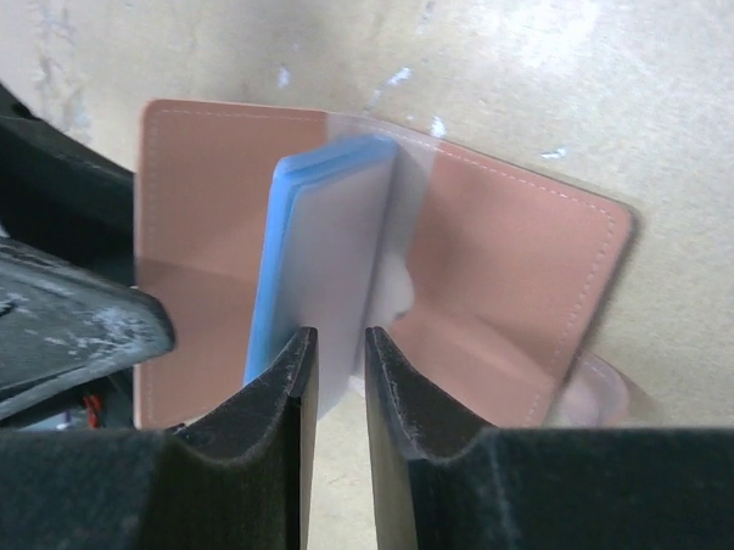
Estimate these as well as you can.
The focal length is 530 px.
Distance of the surface at (491, 226) from camera < 2.7 inches?
no
Camera distance of the surface at (134, 110) (inches)? Number only.
10.9
How far off is the surface at (657, 499) from the surface at (491, 226) (inches)? Number only.
5.1
Could you check if the surface at (380, 250) is closer to the camera than 3 inches?
no
Judging by depth only, is the surface at (657, 499) nearer to the viewer than the surface at (208, 436)?
yes
What distance separates the surface at (211, 16) from the camera (inches)? Number only.
8.6
